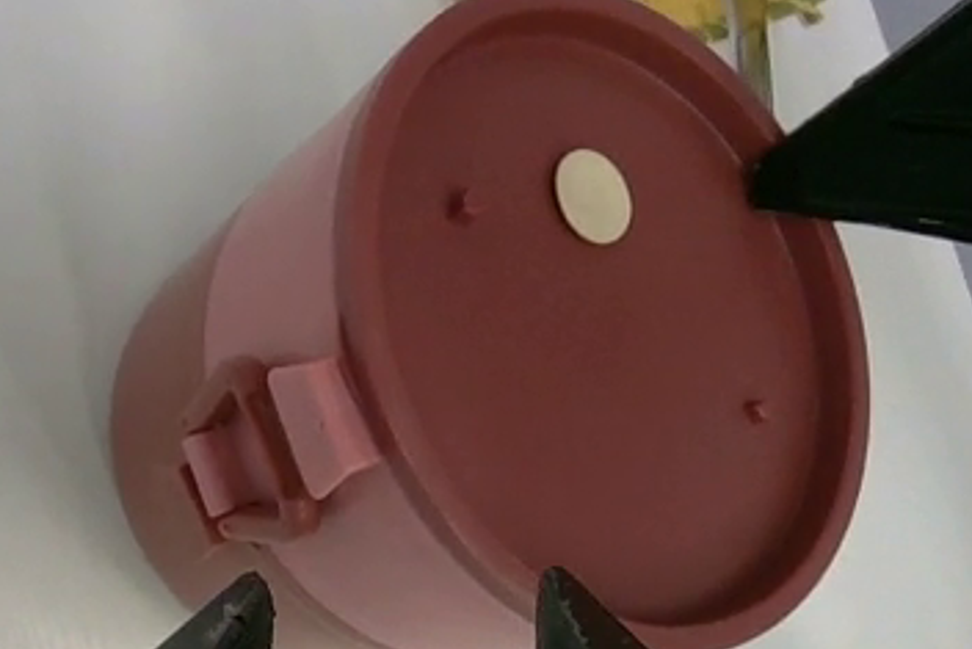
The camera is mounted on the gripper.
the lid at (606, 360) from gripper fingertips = 9.8 cm
